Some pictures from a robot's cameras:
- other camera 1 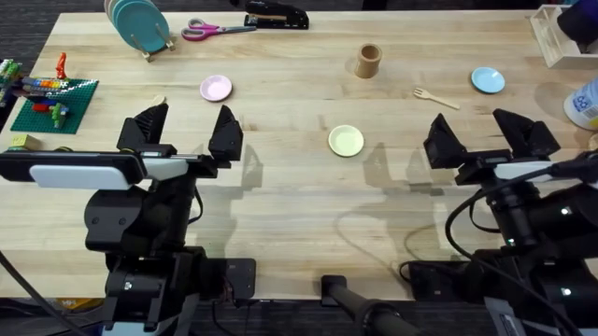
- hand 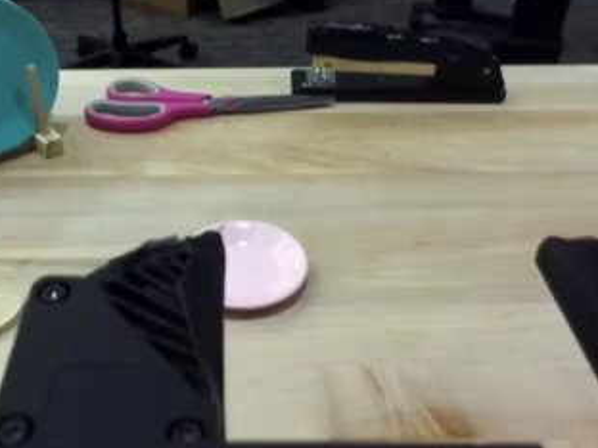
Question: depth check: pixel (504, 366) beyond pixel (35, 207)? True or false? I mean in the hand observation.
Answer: false

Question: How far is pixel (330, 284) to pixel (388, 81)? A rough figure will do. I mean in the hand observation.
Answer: roughly 25 cm

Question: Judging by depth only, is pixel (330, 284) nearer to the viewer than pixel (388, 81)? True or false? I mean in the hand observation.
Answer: true

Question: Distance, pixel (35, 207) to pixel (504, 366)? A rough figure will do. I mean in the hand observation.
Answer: roughly 31 cm

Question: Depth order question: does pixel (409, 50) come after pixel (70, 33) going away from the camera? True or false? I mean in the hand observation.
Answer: false

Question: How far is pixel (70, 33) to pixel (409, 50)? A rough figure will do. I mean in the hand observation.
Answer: roughly 241 cm

